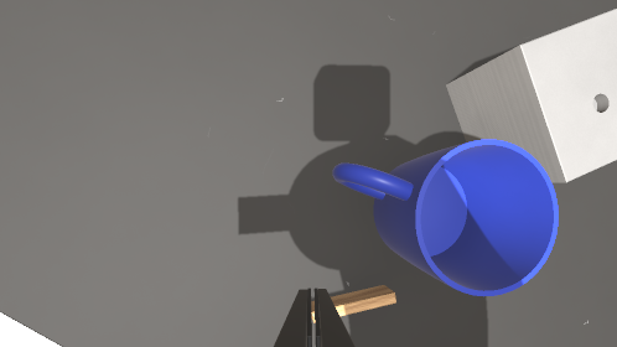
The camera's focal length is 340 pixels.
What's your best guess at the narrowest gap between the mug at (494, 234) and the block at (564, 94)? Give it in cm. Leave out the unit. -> 1.0
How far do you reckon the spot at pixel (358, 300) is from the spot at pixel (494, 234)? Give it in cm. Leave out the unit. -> 9.3
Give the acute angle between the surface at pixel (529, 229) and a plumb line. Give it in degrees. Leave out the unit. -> 2
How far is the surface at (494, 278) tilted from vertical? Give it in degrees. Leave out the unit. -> 2
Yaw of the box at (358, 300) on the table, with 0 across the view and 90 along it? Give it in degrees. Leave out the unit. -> 10
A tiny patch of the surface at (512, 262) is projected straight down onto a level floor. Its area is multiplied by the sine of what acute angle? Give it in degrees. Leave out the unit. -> 2
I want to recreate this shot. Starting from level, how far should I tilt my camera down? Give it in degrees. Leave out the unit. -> 80
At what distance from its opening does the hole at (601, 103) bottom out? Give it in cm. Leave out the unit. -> 0.6
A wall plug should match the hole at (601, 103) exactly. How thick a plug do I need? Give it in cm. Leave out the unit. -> 1.0
